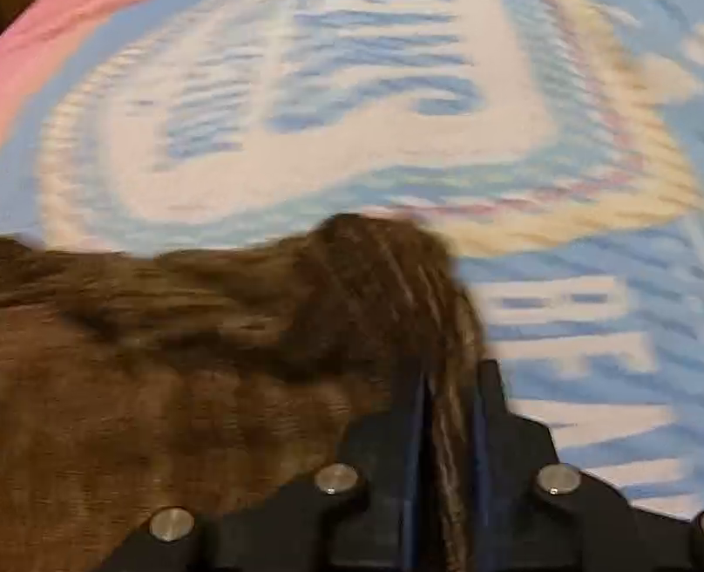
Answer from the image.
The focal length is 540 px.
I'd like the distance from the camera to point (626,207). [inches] around 6.5 inches
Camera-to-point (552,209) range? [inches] around 6.9 inches
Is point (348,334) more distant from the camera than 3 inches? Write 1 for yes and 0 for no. 1
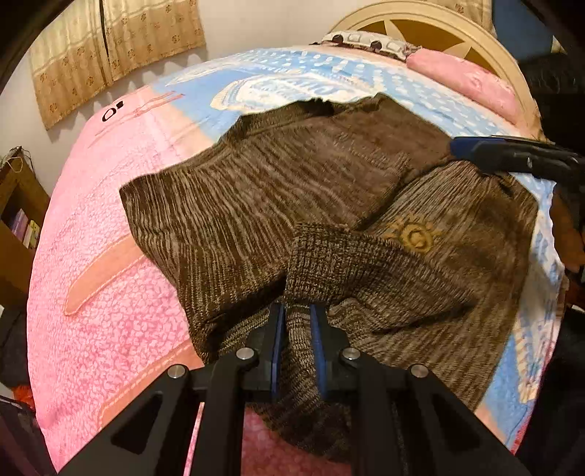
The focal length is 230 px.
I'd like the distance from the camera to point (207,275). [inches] around 5.2 inches
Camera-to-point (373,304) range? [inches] around 5.1 inches
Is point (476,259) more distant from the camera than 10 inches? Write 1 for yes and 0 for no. 0
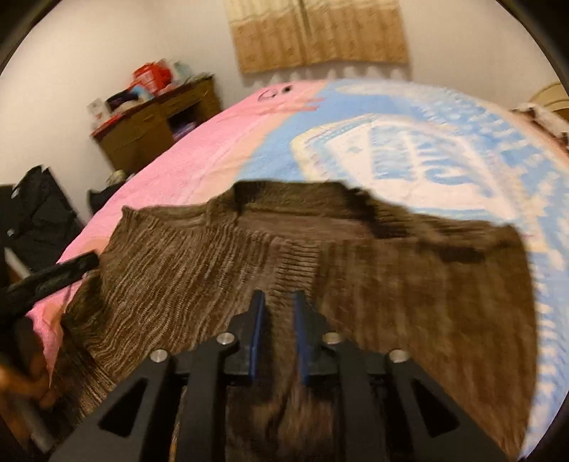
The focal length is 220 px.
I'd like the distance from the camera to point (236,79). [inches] around 65.6 inches
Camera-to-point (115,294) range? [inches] around 5.9 inches
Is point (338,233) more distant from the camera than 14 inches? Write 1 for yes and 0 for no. 0
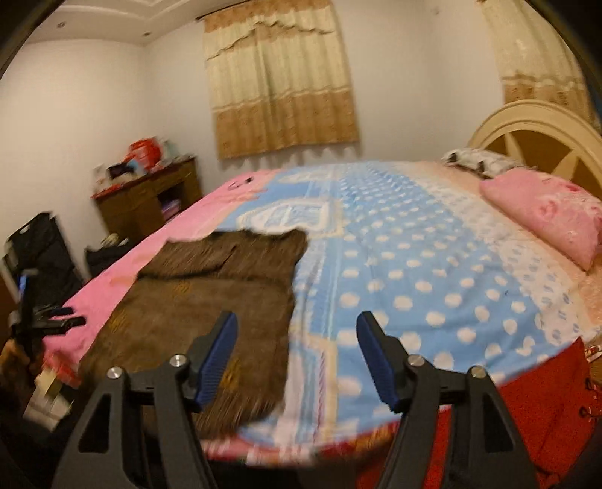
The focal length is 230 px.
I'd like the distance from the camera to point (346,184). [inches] around 38.4 inches
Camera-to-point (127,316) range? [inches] around 15.2 inches
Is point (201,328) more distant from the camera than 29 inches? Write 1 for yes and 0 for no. 0
